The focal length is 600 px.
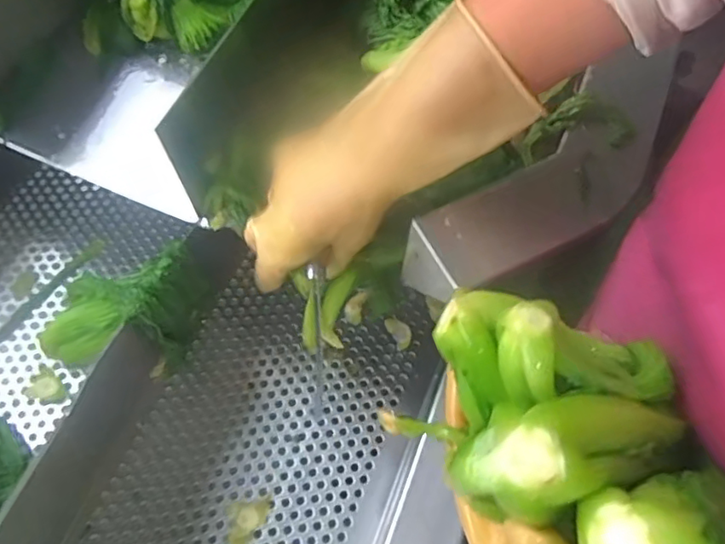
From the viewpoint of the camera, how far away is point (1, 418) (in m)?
0.573

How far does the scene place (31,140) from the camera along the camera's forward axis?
585 mm

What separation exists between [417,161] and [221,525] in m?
0.365

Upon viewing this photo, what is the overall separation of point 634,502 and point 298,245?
31.4 cm

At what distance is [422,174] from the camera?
414mm

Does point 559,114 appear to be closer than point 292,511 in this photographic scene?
Yes

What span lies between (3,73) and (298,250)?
0.388 meters

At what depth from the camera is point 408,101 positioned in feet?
1.298

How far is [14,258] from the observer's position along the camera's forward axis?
64.7cm

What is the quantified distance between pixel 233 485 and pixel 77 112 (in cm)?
40.1

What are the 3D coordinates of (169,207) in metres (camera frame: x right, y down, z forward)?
(-0.183, -0.061, 0.564)

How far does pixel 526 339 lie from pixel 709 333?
7.6 centimetres

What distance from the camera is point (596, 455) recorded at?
0.195m

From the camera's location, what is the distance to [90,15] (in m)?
0.628

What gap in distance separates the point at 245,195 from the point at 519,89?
254 mm

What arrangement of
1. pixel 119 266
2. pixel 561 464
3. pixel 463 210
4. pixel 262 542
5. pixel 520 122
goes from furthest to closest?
pixel 119 266
pixel 262 542
pixel 463 210
pixel 520 122
pixel 561 464

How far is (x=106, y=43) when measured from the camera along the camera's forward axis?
2.078ft

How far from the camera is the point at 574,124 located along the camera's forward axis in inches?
18.84

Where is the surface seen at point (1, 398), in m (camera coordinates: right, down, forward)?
(-0.350, 0.122, 0.581)

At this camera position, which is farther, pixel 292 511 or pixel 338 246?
pixel 292 511

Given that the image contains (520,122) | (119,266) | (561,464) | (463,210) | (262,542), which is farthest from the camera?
(119,266)

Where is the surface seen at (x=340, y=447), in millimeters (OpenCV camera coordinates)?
(-21, 167, 576)

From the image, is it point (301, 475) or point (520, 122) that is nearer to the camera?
point (520, 122)
